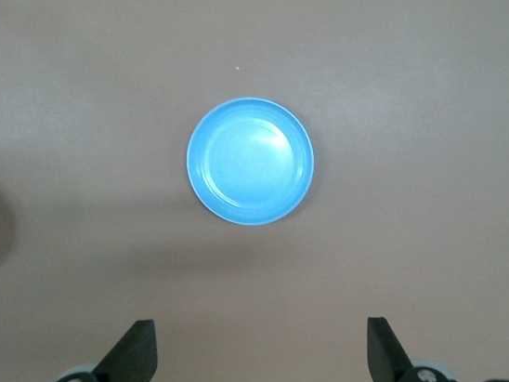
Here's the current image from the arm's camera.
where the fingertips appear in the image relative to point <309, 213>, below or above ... below
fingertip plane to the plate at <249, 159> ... 0.42 m
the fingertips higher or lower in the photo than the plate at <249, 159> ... lower
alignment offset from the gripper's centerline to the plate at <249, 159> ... left by 0.04 m, then up by 0.07 m
